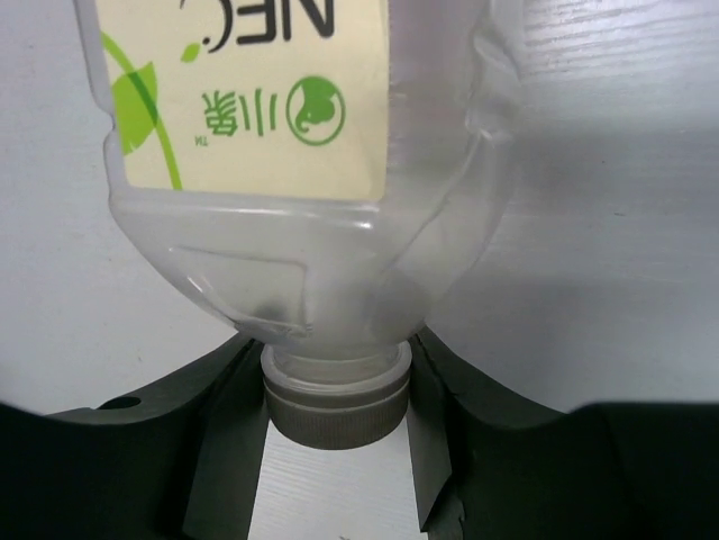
Between pixel (296, 354) and pixel (673, 216), which is at greater depth? pixel (673, 216)
What's the camera depth reading for pixel (338, 156)? 7.9 centimeters
What distance separates pixel (270, 492) from the camera? 25.4 centimeters
From the camera, how far is pixel (126, 287)? 24.2 centimeters
Estimate the camera's range to pixel (273, 43). 7.3 centimeters
Tell me the distance from the viewpoint to pixel (549, 200). 14.3 centimeters
